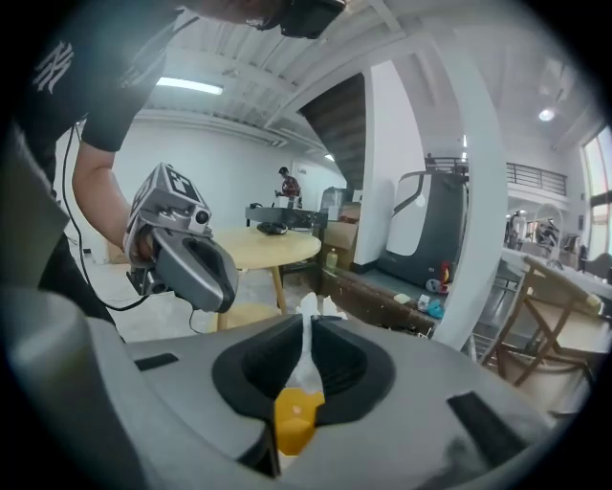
Q: distance between point [418, 163] and point [333, 149]? (in centimetres) Digits only. Answer: 178
Q: distance between point [201, 190] and point [251, 160]? (in centimetres) Digits only. Answer: 131
Q: distance between point [377, 219] and point [190, 171]? (in centimetres) Digits only. Answer: 338
is point [333, 149] behind point [377, 219] depth-wise Answer: yep
Point [251, 160] and point [190, 171]: which one is nearer to the camera? Answer: point [190, 171]
Does point [418, 163] lie farther from the camera than point [419, 285]? Answer: yep
